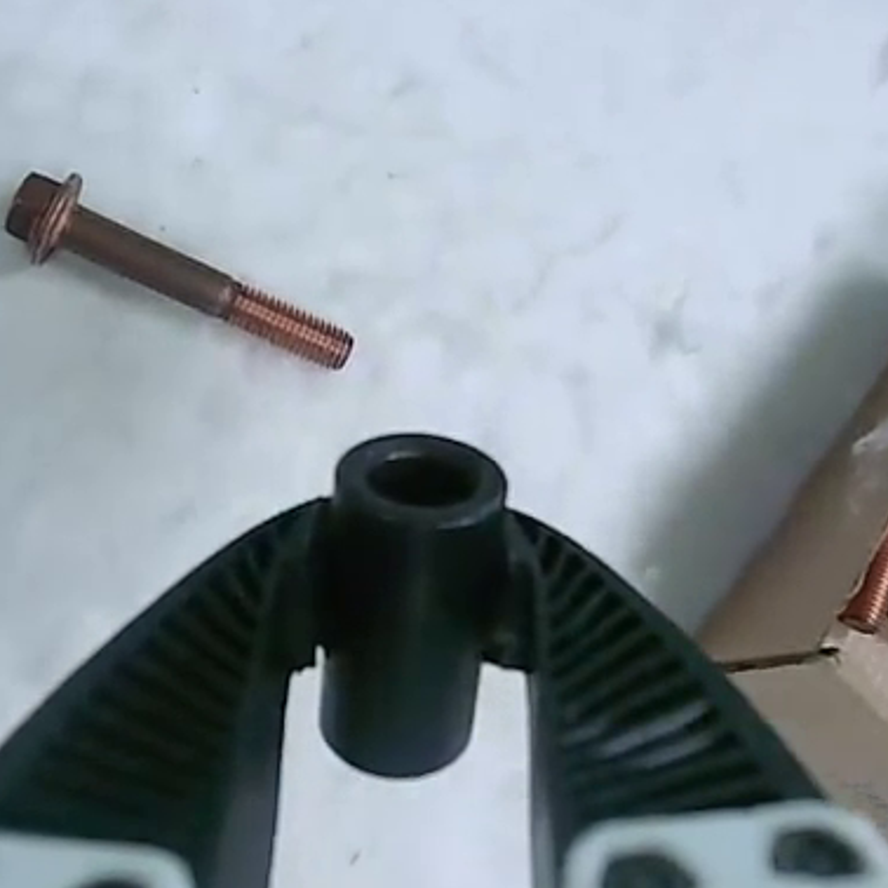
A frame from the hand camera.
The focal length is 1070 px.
| shallower of the black sleeve and the bolt | black sleeve |
| the black sleeve span (cm) | 4.1 |
| the black sleeve width, estimated (cm) | 2.1 |
| spatial distance the bolt at (175, 268) to the black sleeve at (409, 595) (cm) | 12.2 |
